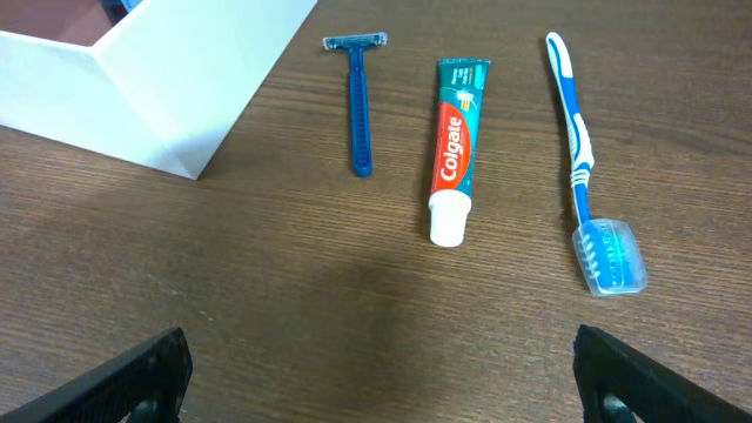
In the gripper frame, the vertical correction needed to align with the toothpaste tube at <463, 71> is 5 cm up.
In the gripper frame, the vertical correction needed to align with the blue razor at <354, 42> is 7 cm up.
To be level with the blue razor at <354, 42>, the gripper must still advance 23 cm.
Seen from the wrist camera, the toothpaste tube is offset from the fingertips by 6 cm right.
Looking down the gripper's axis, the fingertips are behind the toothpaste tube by 19 cm.
